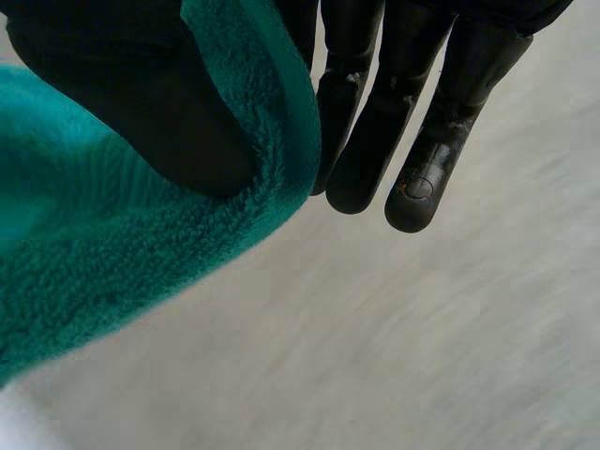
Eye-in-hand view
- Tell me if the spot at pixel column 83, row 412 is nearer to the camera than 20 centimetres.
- No.
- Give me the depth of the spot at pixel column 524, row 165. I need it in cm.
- 51.9 centimetres.
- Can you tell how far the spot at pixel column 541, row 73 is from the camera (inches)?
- 20.4 inches.
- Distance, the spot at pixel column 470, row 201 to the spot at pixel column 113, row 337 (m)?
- 0.556 metres.
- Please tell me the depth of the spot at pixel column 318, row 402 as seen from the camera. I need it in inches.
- 21.4 inches.
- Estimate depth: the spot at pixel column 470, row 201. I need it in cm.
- 52.5 centimetres.
